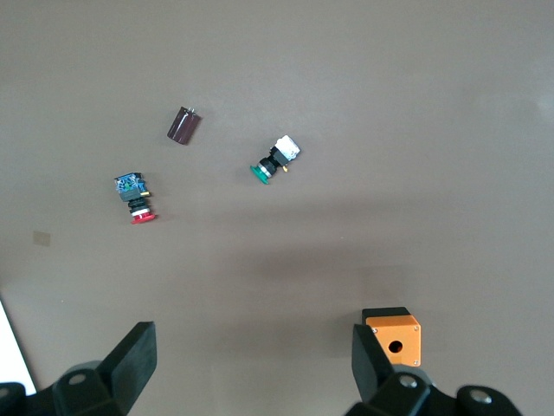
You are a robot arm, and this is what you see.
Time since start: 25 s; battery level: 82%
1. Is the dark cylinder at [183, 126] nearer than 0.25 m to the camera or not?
no
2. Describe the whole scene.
Several small objects are spread out on a plain grey surface, including a dark cylinder, a part with a red end and a part with a green end. An orange box-like object with a dark round hole is near the lower right. Black gripper fingers reach in from the bottom of the view.
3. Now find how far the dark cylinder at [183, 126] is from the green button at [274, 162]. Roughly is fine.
about 0.15 m
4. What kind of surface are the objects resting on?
They are resting on a plain, smooth grey surface.
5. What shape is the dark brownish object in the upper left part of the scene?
It is a short cylinder.
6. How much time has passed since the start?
25 s
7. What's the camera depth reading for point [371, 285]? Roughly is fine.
about 0.57 m
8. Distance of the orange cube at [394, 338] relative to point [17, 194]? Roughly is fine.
about 0.66 m
